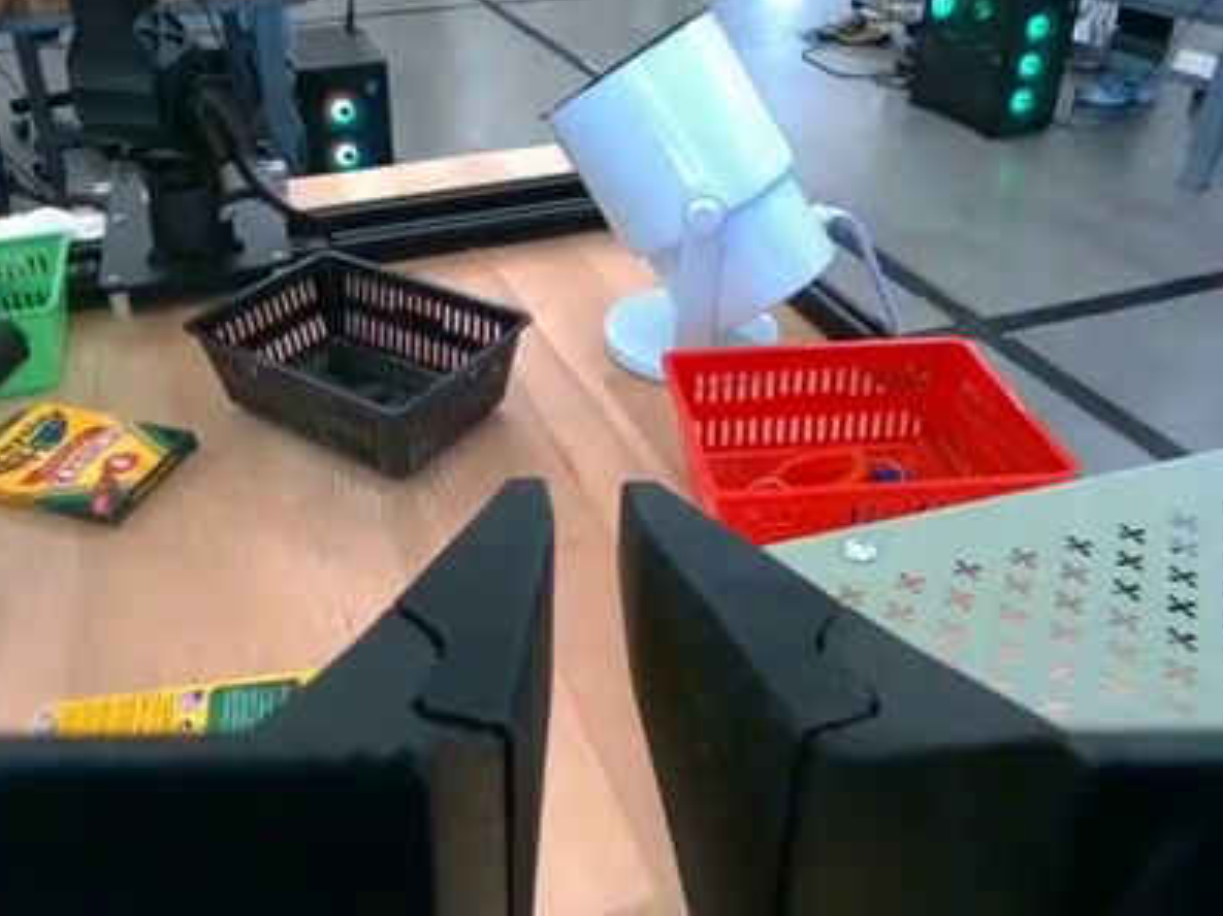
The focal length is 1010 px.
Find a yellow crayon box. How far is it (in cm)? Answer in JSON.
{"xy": [75, 462], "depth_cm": 50.4}
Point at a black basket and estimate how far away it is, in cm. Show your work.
Position in the image: (357, 354)
Opposite edges: (211, 312), (493, 406)
Size in pixels = √((493 − 211)² + (406 − 312)²) = 297 px
Physical size ≈ 16.5 cm
Depth = focal length × physical size ÷ size in pixels = 1010 × 16.5 ÷ 297 = 56.1 cm
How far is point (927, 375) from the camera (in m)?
0.495
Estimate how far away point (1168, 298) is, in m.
2.385
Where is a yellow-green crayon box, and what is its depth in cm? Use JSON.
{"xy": [227, 704], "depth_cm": 37.0}
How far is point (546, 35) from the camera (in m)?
4.346
